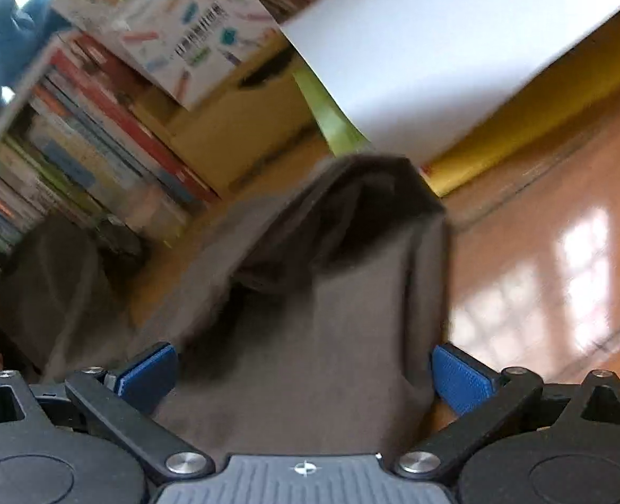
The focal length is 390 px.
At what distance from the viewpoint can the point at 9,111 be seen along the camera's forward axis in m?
0.32

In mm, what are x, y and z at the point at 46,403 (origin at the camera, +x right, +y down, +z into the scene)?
(-60, 35, 72)

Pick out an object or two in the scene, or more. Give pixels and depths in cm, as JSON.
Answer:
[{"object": "yellow folder", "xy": [561, 98], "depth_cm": 18.2}, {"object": "sleeve cloth", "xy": [338, 290], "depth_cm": 17.1}, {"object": "white sheet", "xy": [479, 9], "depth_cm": 19.3}]

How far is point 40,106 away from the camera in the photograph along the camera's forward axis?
332 mm

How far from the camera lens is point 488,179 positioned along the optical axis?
0.636 ft

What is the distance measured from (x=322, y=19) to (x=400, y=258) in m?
0.22

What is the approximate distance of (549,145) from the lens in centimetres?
17.8

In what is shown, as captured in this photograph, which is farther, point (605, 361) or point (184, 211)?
point (184, 211)

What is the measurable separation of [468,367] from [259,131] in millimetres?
297

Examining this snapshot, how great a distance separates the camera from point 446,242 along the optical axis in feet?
0.60

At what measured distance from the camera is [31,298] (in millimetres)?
353

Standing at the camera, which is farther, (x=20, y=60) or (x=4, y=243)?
(x=4, y=243)

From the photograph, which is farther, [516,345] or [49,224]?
[49,224]

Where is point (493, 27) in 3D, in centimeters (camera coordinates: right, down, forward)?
(10.5, -12.8, 18.5)

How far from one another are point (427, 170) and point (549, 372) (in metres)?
0.13

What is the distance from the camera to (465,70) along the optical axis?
18.8 cm

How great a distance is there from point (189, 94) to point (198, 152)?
2.24 inches

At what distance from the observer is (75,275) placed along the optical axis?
0.36 meters
